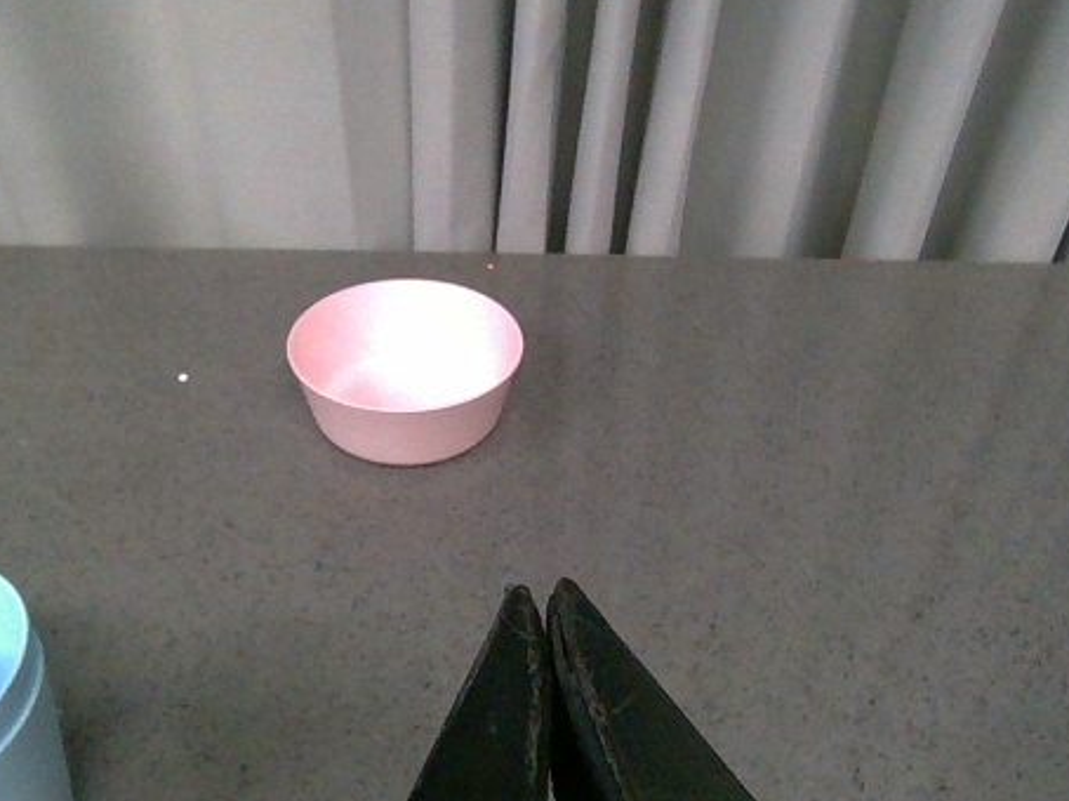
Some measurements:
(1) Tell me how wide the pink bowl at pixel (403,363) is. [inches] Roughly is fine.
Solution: 4
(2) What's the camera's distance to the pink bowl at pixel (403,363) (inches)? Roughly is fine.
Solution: 21
